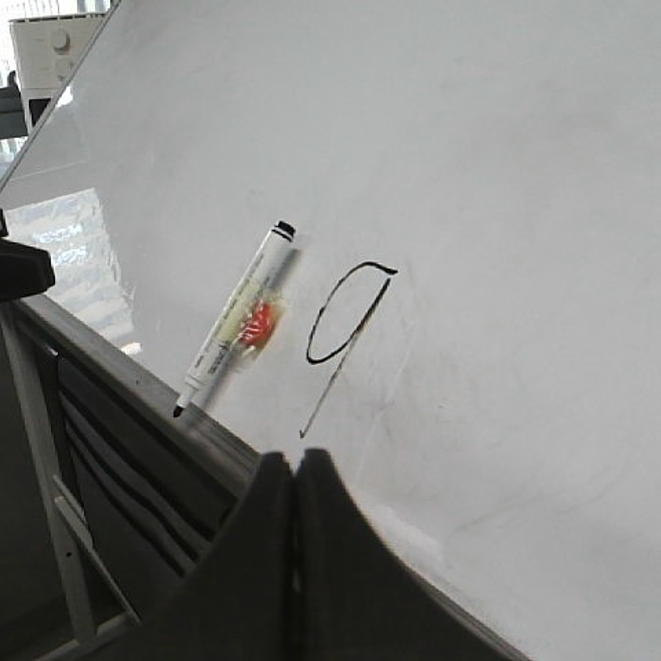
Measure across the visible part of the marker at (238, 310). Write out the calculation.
True size ≈ 13.8 cm
Opposite edges: (176, 416), (290, 224)
Apparent size = √((290 − 176)² + (416 − 224)²) = 223 px
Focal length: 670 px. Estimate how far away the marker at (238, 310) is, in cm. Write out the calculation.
Depth = focal length × true size ÷ apparent size = 670 × 13.8 ÷ 223 = 41.5 cm
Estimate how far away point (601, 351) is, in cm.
27.8
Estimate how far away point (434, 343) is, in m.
0.334
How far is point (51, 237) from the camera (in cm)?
71.7
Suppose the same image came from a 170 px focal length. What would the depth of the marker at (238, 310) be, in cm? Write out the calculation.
Depth = focal length × true size ÷ apparent size = 170 × 13.8 ÷ 223 = 10.5 cm
